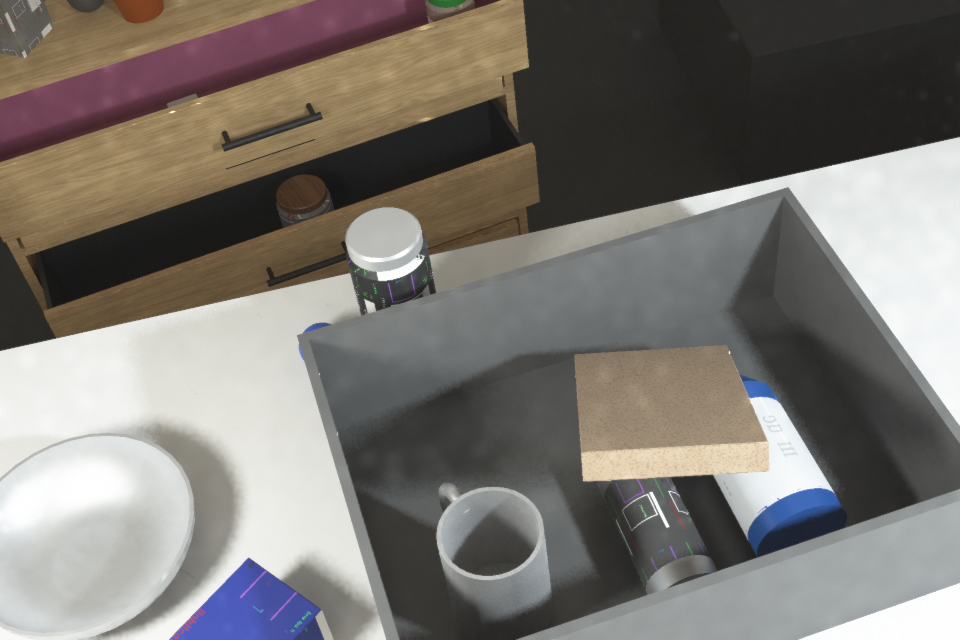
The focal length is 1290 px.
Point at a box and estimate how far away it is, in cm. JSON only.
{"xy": [666, 415], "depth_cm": 85.2}
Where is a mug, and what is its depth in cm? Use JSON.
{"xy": [492, 548], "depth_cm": 93.2}
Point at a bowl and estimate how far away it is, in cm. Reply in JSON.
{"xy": [90, 535], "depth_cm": 100.4}
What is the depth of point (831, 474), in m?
0.974
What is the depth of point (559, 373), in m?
1.064
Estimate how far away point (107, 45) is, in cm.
182.1
